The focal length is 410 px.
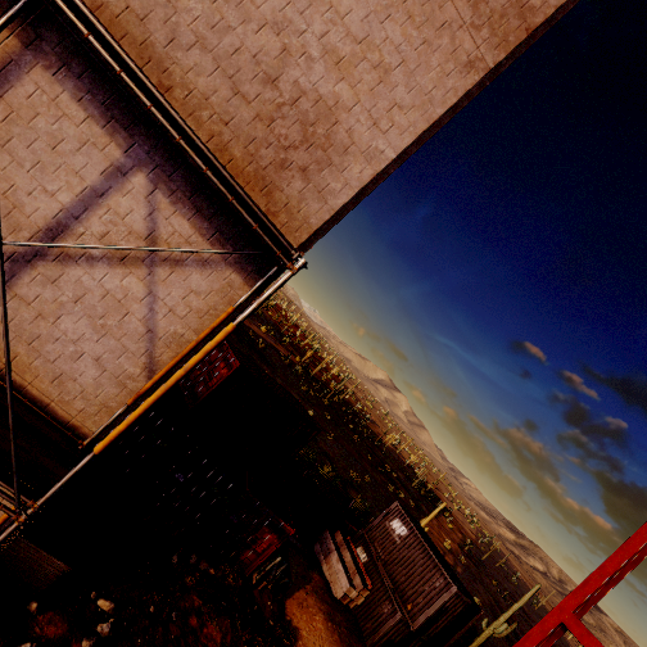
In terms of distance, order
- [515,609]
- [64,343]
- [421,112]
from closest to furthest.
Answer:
[64,343], [421,112], [515,609]

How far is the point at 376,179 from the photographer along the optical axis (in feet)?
21.2

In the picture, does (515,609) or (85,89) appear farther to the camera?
(515,609)

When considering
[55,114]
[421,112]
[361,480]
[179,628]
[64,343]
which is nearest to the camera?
[55,114]

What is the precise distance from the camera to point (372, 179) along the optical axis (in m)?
6.45

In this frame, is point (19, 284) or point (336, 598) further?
point (336, 598)

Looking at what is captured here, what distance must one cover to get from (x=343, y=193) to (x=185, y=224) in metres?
2.31

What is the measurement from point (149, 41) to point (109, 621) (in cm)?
1126

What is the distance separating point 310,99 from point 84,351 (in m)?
4.72

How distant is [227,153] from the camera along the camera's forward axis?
5.84 metres

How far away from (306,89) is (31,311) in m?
4.80

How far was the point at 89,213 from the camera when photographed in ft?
18.3

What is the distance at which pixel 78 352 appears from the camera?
5822mm

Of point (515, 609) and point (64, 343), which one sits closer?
point (64, 343)

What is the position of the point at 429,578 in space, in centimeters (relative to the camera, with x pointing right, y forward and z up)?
(478, 1762, -1153)

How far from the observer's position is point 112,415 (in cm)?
604

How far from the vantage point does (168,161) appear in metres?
5.70

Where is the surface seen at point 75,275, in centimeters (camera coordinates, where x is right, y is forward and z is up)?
(-335, 567, 63)

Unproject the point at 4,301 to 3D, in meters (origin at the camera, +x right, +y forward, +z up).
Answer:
(-3.01, 3.96, 0.20)

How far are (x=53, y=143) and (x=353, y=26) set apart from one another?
4.23 metres

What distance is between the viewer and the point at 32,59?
17.2 feet

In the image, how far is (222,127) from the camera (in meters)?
5.77

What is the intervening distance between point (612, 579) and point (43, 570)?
12692 millimetres
